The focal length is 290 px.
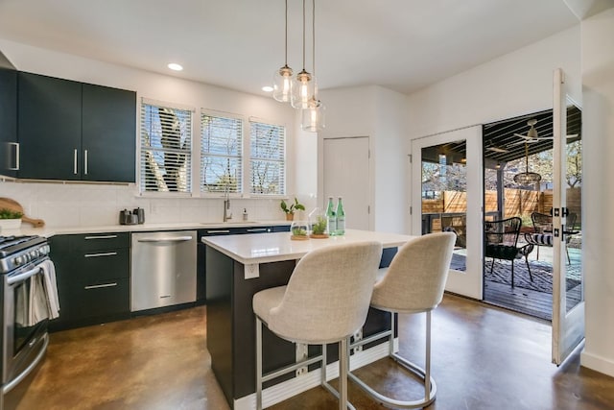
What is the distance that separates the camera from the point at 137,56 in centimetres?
323

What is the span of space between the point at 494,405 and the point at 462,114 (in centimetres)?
319

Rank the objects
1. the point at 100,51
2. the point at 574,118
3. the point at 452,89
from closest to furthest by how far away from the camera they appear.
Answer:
the point at 574,118 < the point at 100,51 < the point at 452,89

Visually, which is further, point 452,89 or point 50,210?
point 452,89

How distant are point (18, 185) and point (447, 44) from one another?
4736 millimetres

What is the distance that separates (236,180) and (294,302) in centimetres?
333

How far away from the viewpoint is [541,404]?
170 cm

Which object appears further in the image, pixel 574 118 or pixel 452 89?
pixel 452 89

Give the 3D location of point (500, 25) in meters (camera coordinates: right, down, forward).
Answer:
(1.81, -1.68, 2.69)

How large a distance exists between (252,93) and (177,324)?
328cm

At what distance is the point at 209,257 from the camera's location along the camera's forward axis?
208cm

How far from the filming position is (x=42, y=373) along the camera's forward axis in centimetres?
204

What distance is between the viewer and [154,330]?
9.07 feet

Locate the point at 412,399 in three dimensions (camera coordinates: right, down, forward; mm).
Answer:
(636, 1179, 1740)

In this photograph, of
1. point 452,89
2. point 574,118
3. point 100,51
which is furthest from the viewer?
point 452,89

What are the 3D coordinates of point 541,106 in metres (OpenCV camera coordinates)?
(2.42, -1.02, 2.96)

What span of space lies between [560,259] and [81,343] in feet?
12.8

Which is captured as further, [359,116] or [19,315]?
[359,116]

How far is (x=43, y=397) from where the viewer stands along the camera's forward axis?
70.4 inches

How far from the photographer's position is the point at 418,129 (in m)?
4.25

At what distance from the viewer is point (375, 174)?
4.04 meters

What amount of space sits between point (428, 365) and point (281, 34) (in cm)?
305

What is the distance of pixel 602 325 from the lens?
2061 millimetres
